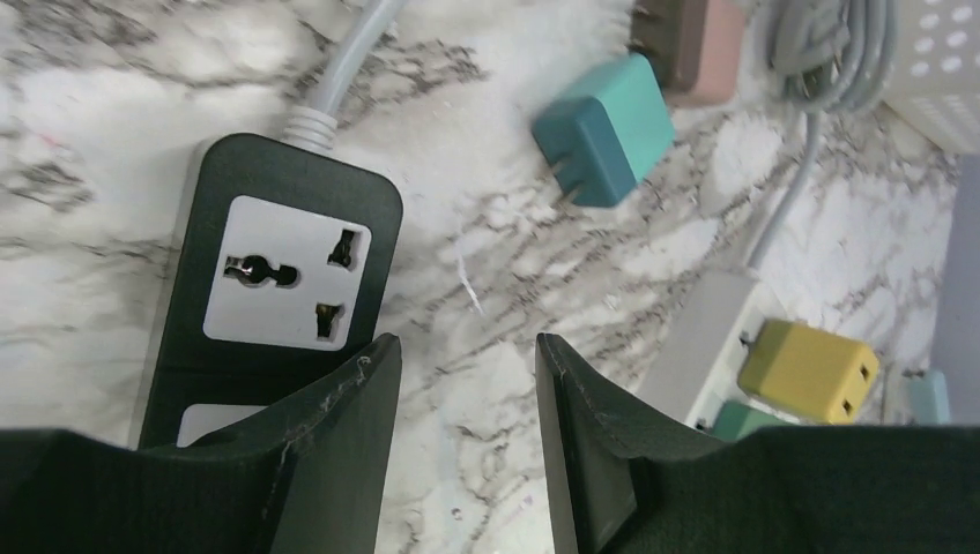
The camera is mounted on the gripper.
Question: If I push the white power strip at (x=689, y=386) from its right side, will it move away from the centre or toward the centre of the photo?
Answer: Toward the centre

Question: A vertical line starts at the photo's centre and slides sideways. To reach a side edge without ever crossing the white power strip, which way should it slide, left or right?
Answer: Left

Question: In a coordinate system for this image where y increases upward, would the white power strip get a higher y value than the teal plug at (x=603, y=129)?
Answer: No

